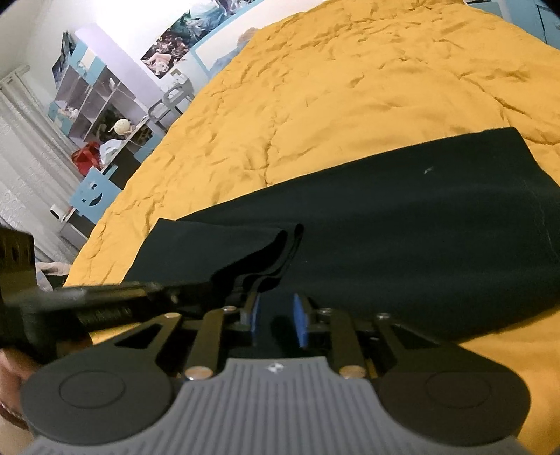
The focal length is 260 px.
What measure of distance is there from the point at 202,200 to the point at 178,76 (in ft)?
6.201

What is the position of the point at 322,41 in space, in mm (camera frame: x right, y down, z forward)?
(185, -786, 838)

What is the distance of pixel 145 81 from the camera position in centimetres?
171.4

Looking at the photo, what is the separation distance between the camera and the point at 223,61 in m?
1.221

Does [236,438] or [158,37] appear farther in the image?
[158,37]

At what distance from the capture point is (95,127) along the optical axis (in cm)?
211.9

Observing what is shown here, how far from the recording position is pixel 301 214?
251 millimetres

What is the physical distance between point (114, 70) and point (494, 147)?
7.564 feet

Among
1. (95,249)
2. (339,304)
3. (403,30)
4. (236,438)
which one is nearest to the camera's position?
(236,438)

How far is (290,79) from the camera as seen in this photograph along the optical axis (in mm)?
711

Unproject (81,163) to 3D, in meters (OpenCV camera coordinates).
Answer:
(-1.972, -0.736, 2.045)

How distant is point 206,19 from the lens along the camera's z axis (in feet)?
4.358

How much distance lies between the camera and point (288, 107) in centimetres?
52.4

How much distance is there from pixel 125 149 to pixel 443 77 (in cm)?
238.3

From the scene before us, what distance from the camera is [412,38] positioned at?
1.407 feet

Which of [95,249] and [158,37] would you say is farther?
[158,37]

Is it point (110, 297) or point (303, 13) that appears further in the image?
point (303, 13)

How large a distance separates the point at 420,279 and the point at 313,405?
0.121 metres

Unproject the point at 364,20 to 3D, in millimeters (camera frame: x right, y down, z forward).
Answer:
(354, -871, 747)

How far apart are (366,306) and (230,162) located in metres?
0.409

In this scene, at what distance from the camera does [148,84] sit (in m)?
1.739

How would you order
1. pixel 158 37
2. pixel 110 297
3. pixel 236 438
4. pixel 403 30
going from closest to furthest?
pixel 236 438 → pixel 110 297 → pixel 403 30 → pixel 158 37

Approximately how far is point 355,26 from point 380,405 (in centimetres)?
115.5
